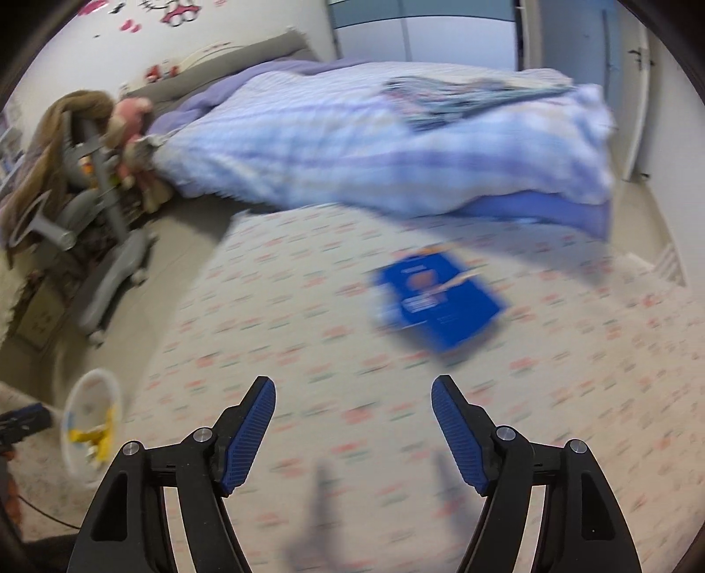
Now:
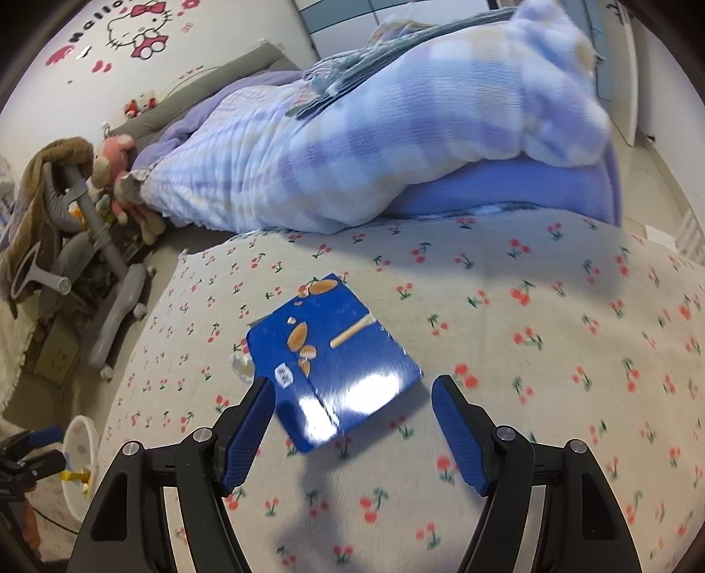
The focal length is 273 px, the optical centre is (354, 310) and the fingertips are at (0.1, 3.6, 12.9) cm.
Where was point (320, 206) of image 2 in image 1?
[420, 195]
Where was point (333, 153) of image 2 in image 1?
[452, 162]
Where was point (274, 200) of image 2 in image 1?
[379, 182]
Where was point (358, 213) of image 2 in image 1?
[447, 206]
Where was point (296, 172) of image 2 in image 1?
[411, 166]
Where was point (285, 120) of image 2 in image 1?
[380, 119]
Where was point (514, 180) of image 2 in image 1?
[548, 206]
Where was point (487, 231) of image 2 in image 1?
[525, 234]
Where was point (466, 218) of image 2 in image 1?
[512, 223]
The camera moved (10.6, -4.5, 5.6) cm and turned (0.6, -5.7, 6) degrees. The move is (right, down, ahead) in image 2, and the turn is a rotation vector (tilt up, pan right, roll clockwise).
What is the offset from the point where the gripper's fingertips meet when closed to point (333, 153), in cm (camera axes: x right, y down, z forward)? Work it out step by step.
Match in image 1: (452, 162)
Lens distortion: too large to triangulate
Depth by eye ≈ 14.5 cm
Right of the camera ≈ -1.3 cm
Down from the camera ≈ -9.5 cm
From the fingertips = (right, down, depth) - fingertips = (-1.3, -9.5, 14.5) - (0.1, 3.6, 12.9) = (-1.4, -13.1, 1.6) cm
Would closing now pinch that exact spot? no
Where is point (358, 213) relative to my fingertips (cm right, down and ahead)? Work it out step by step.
Match in image 1: (447, 206)
Lens distortion: too large to triangulate
Depth by eye ≈ 19.4 cm
Right of the camera ≈ 0.3 cm
Down from the camera ≈ -7.2 cm
From the fingertips = (right, down, depth) - fingertips = (0.3, -7.2, 19.4) - (0.1, 3.6, 12.9) = (0.2, -10.8, 6.5) cm
Would closing now pinch that exact spot? no
